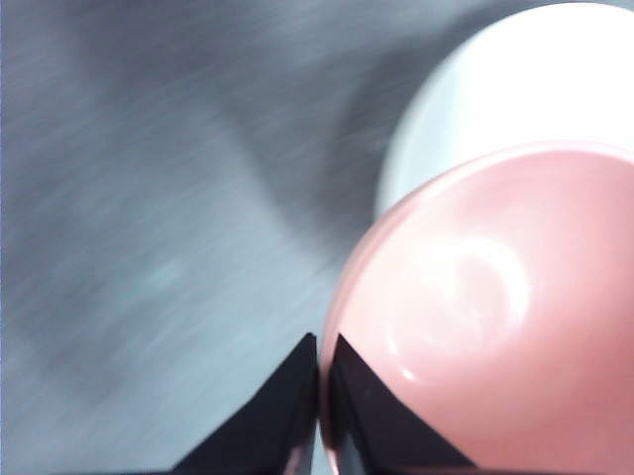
how far away is the spot at [600, 67] from the camera in this shot
Report lengths in centimeters. A rough figure will do.
Answer: 24
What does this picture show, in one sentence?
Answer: It shows a close-up of a pink dish at the tips of a dark gripper, with a white dish and a blurry grey surface behind it.
what is distance between the point @ [515, 99] and the spot at [591, 274]
Report lengths in centimeters. A rough figure will do.
Answer: 13
Is the point @ [515, 99] nearer than 10 centimetres to the camera or not?
Answer: no
Calculate the distance from the spot at [427, 403] to the red bowl @ [495, 328]. Report lengths in centimeters. A rough figure will do.
Answer: 4
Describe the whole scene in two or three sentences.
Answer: A smooth pink dish, probably a bowl or plate, fills the lower right of the view, with a rounded white dish partly hidden behind it. Dark gripper fingers reach in from the bottom edge at the rim of the pink dish. The surface behind is dark grey-blue with blurry lighter patches.
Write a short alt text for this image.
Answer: A dark gripper at the rim of a pink dish, with a white dish behind it.
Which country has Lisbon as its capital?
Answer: Portugal
